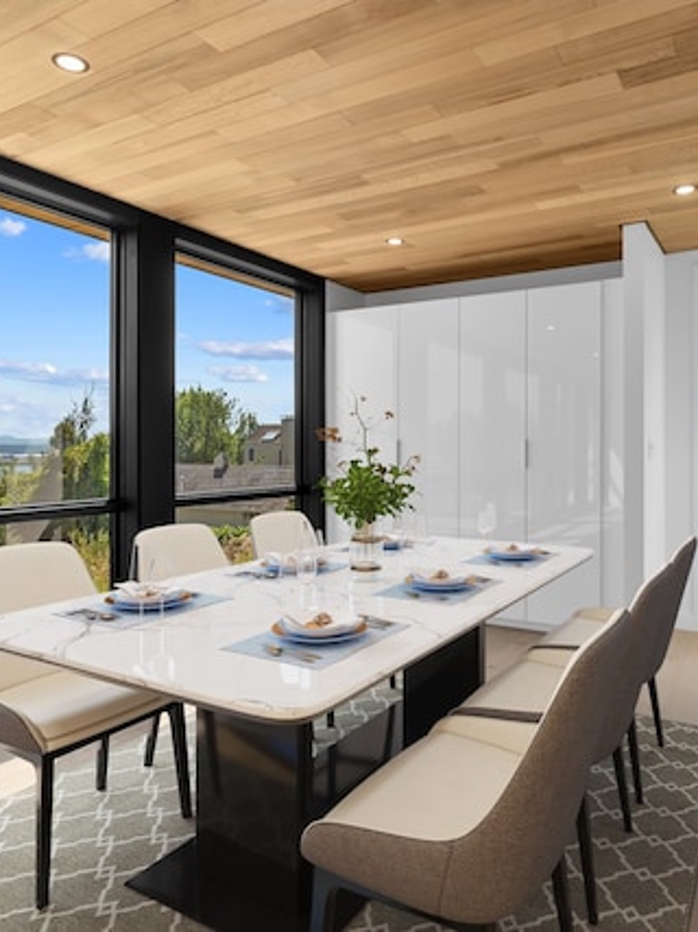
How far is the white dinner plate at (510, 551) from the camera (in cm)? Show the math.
Opposite edges: (484, 551), (544, 554)
Real size ≈ 24.9 cm
Size in pixels = √((544 − 484)² + (554 − 551)²) = 60 px
Focal length ≈ 720 px
Distance = focal length × real size ÷ size in pixels = 720 × 24.9 ÷ 60 = 298.8 cm
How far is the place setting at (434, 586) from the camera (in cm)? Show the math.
Opposite edges: (377, 594), (491, 581)
Real size ≈ 37.4 cm
Size in pixels = √((491 − 377)² + (594 − 581)²) = 115 px
Distance = focal length × real size ÷ size in pixels = 720 × 37.4 ÷ 115 = 234.2 cm
